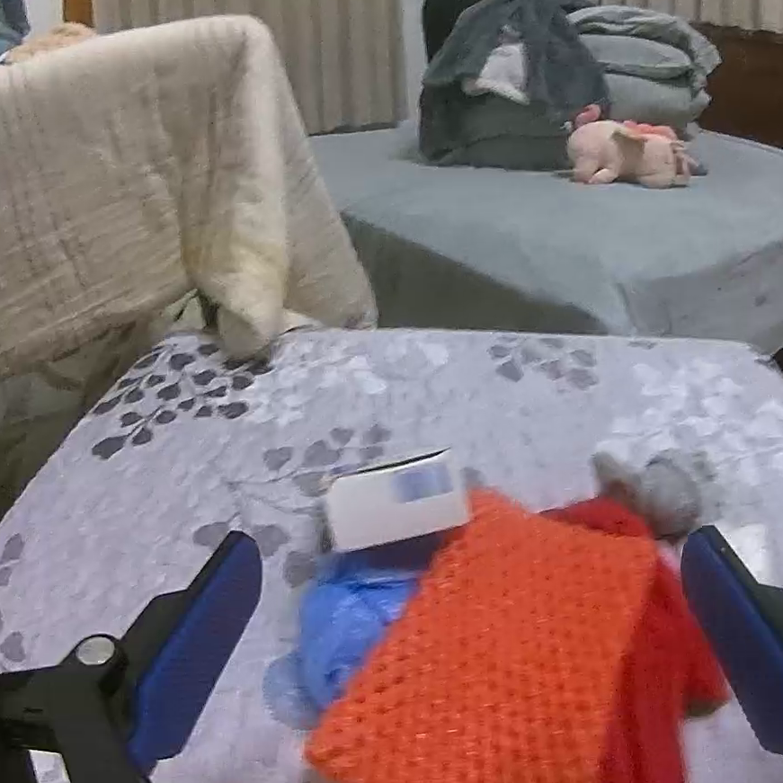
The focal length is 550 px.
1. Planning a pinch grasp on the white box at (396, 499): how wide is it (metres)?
Something like 0.031 metres.
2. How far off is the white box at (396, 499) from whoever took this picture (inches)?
It's 8.1 inches away.
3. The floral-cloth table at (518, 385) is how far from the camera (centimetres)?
Around 40.8 centimetres.
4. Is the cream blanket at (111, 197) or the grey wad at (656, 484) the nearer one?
Going with the grey wad.
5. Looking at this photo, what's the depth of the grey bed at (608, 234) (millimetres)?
Roughly 837 millimetres.
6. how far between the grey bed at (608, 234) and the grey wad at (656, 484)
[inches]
Roughly 25.8 inches in a straight line.
